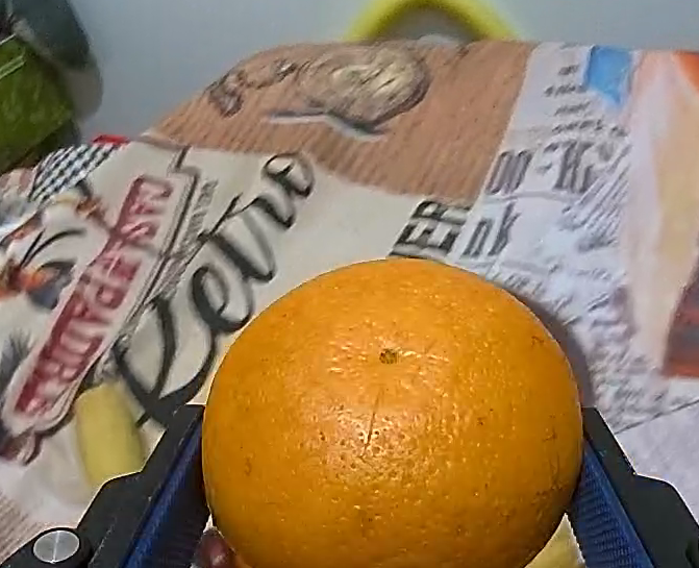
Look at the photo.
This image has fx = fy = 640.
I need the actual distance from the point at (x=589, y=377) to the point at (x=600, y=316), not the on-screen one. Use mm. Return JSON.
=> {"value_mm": 58}
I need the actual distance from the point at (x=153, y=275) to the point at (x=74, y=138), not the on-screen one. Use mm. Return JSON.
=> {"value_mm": 1453}
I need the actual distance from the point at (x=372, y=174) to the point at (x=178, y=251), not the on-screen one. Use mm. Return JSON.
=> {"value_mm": 171}
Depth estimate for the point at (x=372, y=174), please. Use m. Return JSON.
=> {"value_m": 0.532}
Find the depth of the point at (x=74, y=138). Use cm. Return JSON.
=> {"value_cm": 170.9}
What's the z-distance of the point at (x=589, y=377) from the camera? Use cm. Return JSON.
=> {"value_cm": 32.4}
